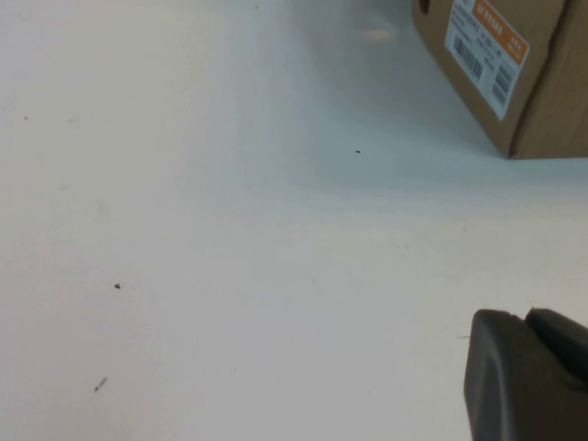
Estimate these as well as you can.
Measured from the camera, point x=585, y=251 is 309 mm away.
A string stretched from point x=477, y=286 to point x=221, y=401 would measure 135 mm.
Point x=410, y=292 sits 278 mm from the camera.
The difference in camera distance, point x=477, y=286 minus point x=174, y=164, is -54 mm.
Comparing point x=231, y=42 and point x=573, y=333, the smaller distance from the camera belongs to point x=573, y=333.
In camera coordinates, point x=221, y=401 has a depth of 228 mm.
